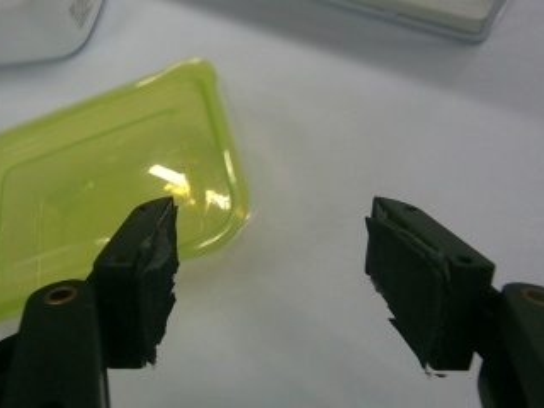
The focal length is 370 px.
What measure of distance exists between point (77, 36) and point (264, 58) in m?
0.16

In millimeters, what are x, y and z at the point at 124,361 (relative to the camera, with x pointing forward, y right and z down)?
(71, -29, 31)

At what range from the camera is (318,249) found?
197mm

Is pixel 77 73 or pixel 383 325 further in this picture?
pixel 77 73

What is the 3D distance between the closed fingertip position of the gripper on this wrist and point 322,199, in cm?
10.1

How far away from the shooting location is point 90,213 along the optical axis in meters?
0.22

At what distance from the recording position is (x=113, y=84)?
0.27m

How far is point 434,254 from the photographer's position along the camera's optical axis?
76 mm

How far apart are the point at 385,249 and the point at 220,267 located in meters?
0.12

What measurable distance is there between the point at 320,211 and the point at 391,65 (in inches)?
4.36

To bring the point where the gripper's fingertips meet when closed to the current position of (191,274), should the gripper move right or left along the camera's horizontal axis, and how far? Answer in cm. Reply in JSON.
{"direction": "left", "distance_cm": 4.4}

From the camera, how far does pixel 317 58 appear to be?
253 millimetres

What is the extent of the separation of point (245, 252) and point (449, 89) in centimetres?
15.5

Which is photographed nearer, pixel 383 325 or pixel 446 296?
pixel 446 296

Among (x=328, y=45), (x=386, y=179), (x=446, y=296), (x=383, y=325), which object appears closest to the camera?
(x=446, y=296)

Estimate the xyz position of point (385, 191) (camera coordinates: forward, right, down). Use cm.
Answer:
(20.6, 6.1, -0.7)

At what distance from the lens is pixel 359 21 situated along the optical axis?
0.26m

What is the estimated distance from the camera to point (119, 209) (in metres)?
0.22

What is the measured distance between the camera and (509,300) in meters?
0.07

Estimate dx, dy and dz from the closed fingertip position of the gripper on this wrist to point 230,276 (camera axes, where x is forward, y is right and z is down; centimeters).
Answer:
(8.4, -2.2, 3.2)

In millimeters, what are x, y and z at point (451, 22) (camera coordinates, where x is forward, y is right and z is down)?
(237, 110, -112)

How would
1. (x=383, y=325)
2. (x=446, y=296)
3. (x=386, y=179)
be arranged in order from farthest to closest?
(x=386, y=179) → (x=383, y=325) → (x=446, y=296)

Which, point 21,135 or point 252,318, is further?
point 21,135

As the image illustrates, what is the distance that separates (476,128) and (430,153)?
3.0cm

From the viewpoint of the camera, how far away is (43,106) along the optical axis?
275 millimetres

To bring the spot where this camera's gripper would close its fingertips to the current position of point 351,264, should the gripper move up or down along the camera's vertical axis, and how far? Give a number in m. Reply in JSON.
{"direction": "down", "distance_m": 0.024}
